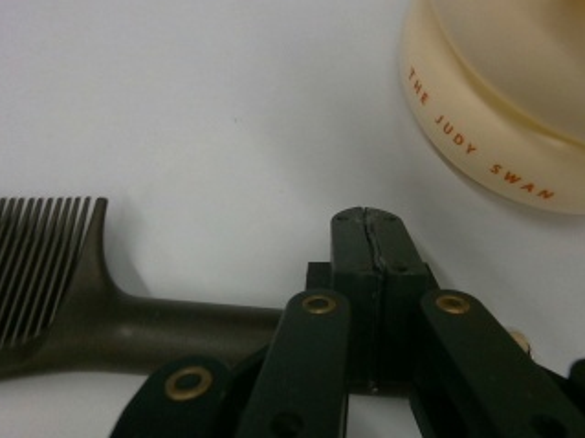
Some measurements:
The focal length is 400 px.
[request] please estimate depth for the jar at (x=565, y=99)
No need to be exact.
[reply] 73mm
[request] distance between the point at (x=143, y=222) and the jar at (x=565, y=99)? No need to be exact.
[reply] 113mm
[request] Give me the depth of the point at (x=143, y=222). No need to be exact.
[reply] 124mm
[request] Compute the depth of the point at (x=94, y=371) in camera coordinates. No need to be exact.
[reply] 108mm
